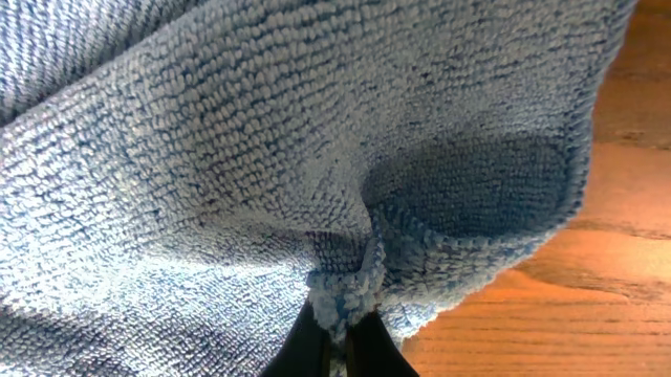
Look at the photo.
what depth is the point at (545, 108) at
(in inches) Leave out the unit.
3.1
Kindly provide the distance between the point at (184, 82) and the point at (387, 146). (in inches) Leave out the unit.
1.9
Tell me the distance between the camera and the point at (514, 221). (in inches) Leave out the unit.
3.4
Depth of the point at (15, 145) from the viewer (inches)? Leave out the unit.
3.0
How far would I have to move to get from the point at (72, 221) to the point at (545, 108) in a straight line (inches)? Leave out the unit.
4.6
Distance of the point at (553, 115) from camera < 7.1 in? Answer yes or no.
yes
